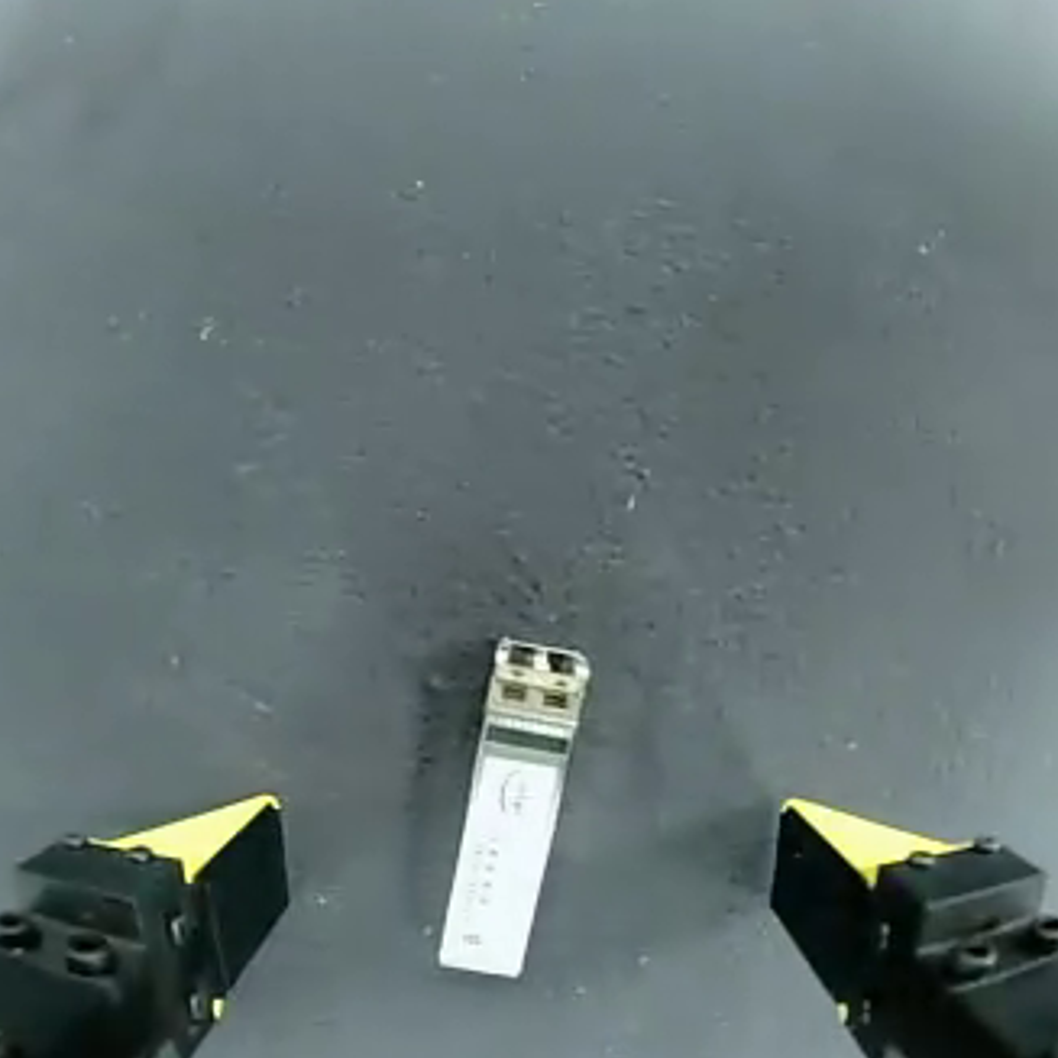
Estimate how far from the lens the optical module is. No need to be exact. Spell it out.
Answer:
ten centimetres
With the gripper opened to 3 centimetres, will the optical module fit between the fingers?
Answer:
yes
